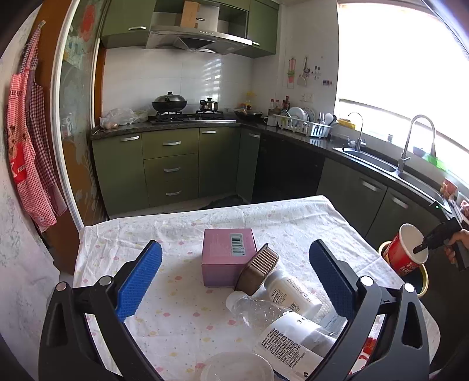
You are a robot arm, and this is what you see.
I'm curious how wide the pink box at (x=228, y=249) is. Answer in a sentence.
The span of the pink box at (x=228, y=249) from edge to edge is 0.067 m.
Distance of the pink box at (x=228, y=249) relative to the white bottle at (x=285, y=290)? Answer in a sentence.
A straight line from the white bottle at (x=285, y=290) to the pink box at (x=228, y=249) would be 0.097 m long.
I want to know how far the white bottle at (x=285, y=290) is from the camera. Answer in a sentence.
The z-distance from the camera to the white bottle at (x=285, y=290) is 0.201 m.
